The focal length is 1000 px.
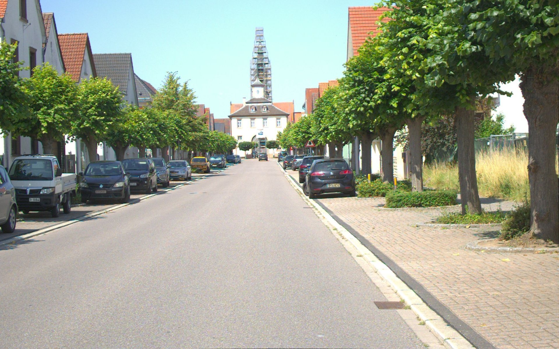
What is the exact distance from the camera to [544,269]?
12340 mm

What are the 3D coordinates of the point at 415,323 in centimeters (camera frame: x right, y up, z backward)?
(130, -143, -943)

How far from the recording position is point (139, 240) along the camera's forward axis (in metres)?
18.9

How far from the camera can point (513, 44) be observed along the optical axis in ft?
42.7

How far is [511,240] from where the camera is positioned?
15.5m

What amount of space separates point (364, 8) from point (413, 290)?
67.4 meters

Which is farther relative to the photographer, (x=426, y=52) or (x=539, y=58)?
(x=426, y=52)

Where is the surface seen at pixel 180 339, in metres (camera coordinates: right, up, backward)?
(-0.82, -1.42, -8.45)

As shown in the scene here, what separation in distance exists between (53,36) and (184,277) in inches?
1500

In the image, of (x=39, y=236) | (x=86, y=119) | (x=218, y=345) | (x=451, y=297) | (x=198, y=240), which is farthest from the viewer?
(x=86, y=119)

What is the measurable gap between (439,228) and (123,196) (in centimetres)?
1916

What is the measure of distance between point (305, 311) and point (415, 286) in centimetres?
206

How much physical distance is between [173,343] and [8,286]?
4.99 meters

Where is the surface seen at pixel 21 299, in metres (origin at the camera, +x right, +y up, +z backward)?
(-2.87, -1.43, -11.16)

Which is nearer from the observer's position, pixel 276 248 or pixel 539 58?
pixel 539 58

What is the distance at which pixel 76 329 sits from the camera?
29.3ft

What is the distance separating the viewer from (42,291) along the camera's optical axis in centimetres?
1177

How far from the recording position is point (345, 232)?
65.9 feet

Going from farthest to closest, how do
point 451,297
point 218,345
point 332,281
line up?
point 332,281
point 451,297
point 218,345

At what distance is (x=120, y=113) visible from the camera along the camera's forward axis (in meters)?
43.7

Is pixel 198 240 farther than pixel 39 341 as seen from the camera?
Yes

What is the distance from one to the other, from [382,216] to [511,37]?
11.1 meters

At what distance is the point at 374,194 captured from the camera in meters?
33.6
